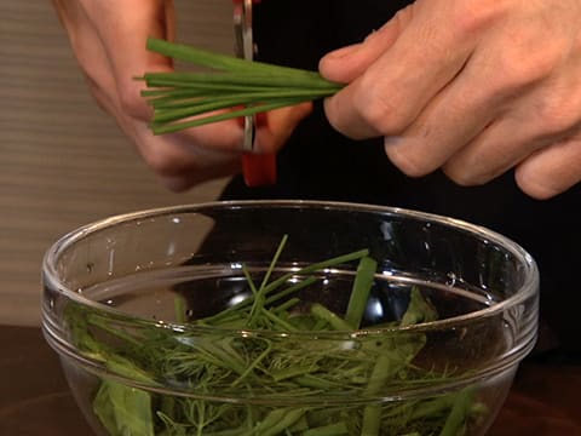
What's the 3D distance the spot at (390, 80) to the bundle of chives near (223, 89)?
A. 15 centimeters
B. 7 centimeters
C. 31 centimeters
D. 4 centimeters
B. 7 centimeters
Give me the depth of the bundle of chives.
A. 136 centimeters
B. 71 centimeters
B. 71 centimeters
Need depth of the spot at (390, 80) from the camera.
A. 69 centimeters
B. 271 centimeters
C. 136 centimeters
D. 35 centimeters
A. 69 centimeters
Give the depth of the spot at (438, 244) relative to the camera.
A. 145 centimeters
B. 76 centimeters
B. 76 centimeters
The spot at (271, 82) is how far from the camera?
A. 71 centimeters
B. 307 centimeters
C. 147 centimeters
A. 71 centimeters
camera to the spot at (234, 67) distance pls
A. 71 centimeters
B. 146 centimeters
A. 71 centimeters
